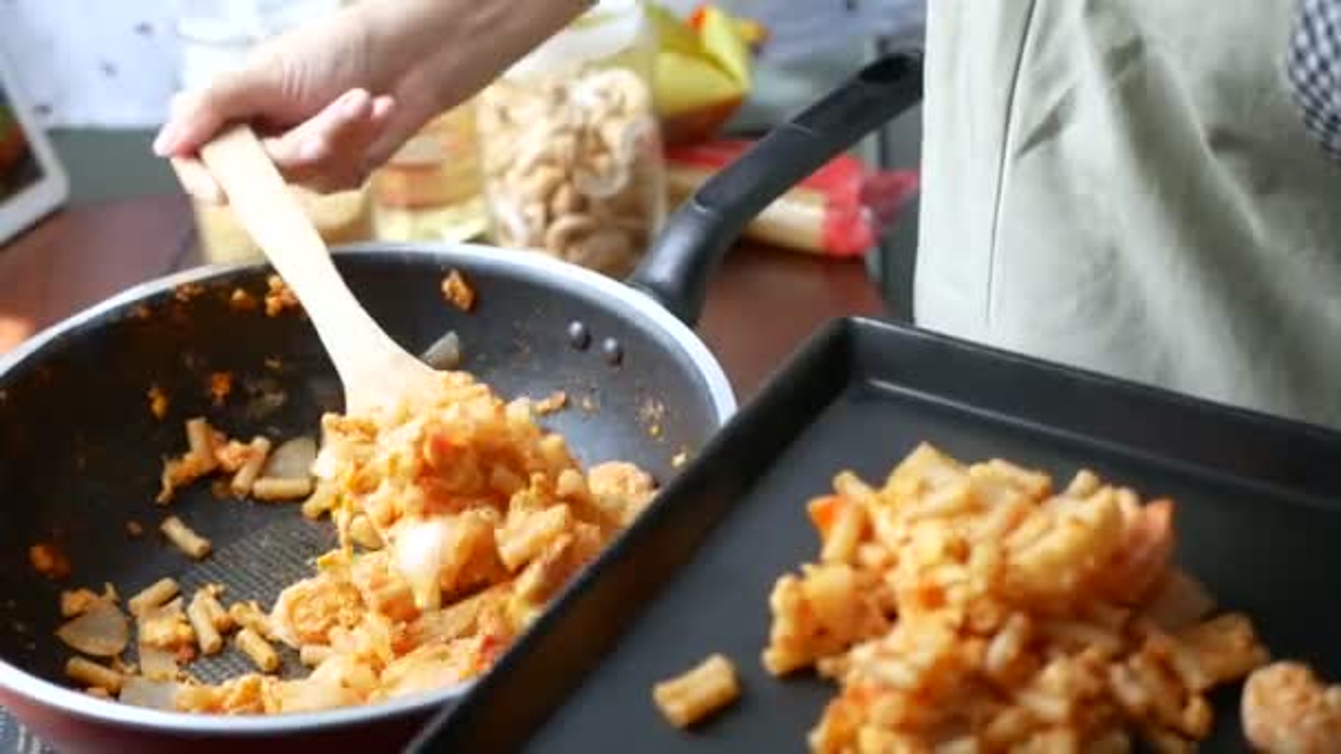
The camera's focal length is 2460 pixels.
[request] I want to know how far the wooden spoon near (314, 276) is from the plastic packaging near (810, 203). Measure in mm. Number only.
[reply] 343
